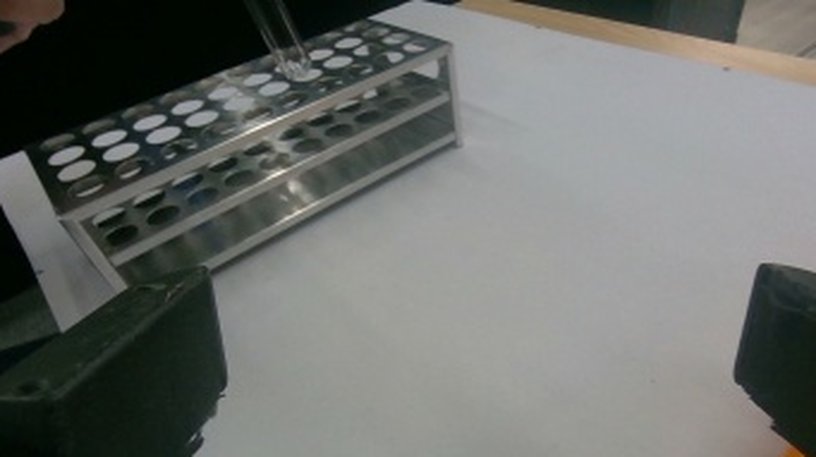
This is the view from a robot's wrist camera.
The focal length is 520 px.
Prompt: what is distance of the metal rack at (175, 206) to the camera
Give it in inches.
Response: ~11.3 in

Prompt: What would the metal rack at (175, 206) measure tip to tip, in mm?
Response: ~241 mm

